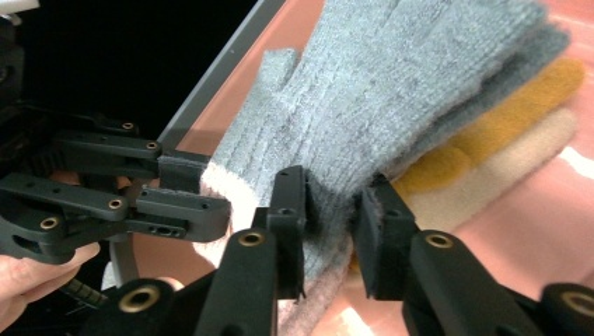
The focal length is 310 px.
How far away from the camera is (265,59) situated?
0.515 feet

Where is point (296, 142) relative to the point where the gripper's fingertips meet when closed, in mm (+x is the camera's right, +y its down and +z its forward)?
(-9, -17, 6)

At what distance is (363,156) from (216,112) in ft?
0.413

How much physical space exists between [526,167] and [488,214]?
3.0 centimetres

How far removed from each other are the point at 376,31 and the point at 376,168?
5.1 centimetres

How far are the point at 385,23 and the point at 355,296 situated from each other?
143mm

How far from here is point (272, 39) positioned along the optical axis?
0.182 meters

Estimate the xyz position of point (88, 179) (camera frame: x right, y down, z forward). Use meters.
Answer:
(-0.116, 0.007, 0.170)

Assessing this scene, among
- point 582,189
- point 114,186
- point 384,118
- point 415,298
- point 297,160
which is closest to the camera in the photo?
point 415,298

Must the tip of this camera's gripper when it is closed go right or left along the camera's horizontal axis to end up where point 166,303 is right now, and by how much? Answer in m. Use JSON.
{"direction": "left", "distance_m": 0.032}

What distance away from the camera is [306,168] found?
0.353ft

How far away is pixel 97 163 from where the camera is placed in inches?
6.38

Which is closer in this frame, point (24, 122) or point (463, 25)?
point (463, 25)

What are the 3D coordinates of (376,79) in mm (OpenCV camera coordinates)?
(26, -29, 98)

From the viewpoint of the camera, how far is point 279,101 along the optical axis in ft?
0.444

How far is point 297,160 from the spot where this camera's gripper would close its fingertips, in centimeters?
1.3

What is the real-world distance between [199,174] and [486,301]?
137 millimetres

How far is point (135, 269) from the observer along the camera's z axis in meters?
0.174

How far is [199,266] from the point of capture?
201 mm

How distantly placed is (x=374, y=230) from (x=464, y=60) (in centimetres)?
5.1

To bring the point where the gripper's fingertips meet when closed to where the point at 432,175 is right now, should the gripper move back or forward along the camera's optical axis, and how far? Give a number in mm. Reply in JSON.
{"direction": "forward", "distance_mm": 25}

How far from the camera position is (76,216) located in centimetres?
12.4

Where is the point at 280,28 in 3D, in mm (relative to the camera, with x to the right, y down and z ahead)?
(-9, -83, 181)

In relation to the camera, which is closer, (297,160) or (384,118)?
(384,118)

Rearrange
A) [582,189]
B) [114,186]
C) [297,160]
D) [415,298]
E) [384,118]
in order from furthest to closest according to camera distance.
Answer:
[114,186]
[582,189]
[297,160]
[384,118]
[415,298]

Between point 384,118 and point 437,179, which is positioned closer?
point 384,118

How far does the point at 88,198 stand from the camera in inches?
4.95
